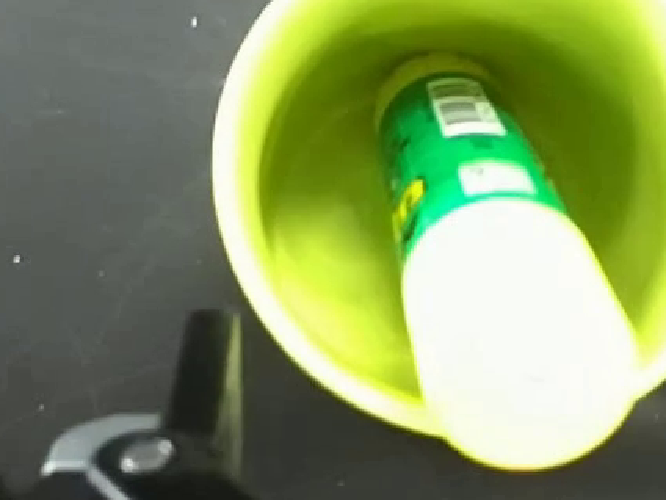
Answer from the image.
1. Quick one: pixel (127, 43) or pixel (575, 46), which is farther out from the camera?
Probably pixel (127, 43).
2. How far do you reckon pixel (560, 234) is from pixel (575, 46)?
Roughly 5.4 cm.
3. Which is closer to the camera if you compare pixel (394, 174) and pixel (560, 234)?
Pixel (560, 234) sits closer.
4. How much distance separates the camera from pixel (296, 369)?
Maybe 27.1 cm.
5. I'm trying to tell which is farther from the camera, pixel (486, 33) or pixel (259, 344).
Pixel (259, 344) is more distant.
